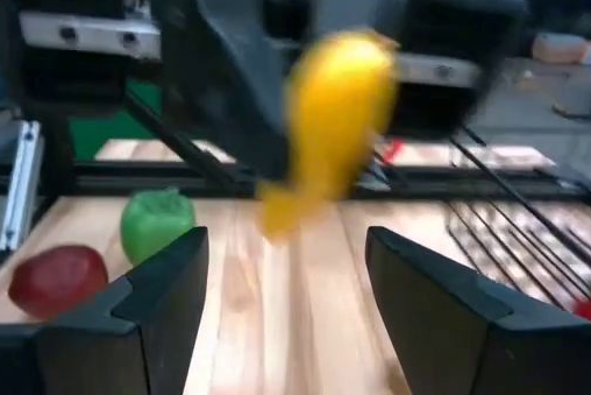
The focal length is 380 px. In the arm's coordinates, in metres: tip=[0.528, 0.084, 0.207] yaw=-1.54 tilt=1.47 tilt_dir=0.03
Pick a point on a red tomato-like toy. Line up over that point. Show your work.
Red tomato-like toy: pixel (59, 277)
Going straight down, the gripper lands: below the image
Gap right in the image ≈ -0.175 m
Gap up in the image ≈ 0.155 m
Image right, in the arm's axes = (cos(yaw), sin(yaw)) = (cos(-1.54), sin(-1.54)) = (0.031, -1.000)
Image up, in the arm's axes = (-sin(yaw), cos(yaw)) = (1.000, 0.031)
Move = gap right · image right + gap up · image up = -0.175 · (0.031, -1.000) + 0.155 · (1.000, 0.031) = (0.150, 0.180) m
New position = tip + move = (0.528, 0.084) + (0.150, 0.180) = (0.678, 0.264) m
Distance to move = √(0.150² + 0.180²) = 0.234 m
Lined up to begin with (within 0.02 m)? 0.234 ≥ 0.02, so no
